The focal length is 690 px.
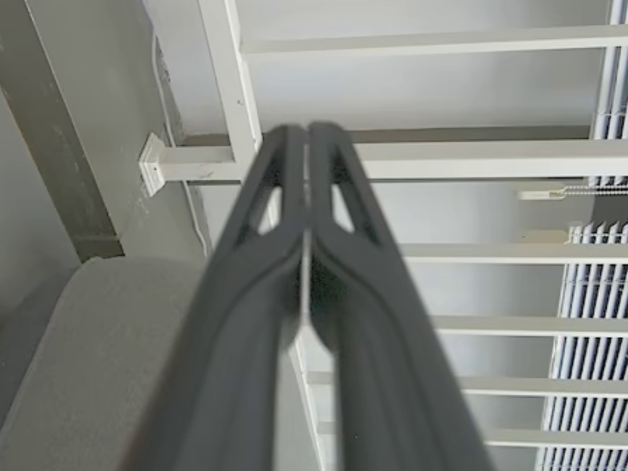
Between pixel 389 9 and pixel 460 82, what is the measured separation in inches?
6.57

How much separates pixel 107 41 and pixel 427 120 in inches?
20.14

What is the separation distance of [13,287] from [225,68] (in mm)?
367

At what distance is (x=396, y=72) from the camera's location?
1032 mm

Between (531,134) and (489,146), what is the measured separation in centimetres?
16.9

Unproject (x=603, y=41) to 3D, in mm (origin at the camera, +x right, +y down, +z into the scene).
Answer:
(344, -229, 806)

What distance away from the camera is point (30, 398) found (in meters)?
0.653

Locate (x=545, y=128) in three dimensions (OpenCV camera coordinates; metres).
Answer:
(0.362, -0.168, 1.085)

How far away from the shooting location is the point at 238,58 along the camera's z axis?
86.0 centimetres

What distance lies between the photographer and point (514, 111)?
1.067 meters

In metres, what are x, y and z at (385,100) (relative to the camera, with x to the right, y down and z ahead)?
(0.113, -0.212, 1.073)

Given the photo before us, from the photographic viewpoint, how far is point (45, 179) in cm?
86.0

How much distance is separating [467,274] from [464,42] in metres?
0.502

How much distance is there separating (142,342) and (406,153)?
1.537ft

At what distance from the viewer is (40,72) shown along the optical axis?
74.2 cm

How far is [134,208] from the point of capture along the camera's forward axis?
98.7cm

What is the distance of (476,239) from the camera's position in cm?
121.9

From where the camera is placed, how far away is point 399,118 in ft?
3.613
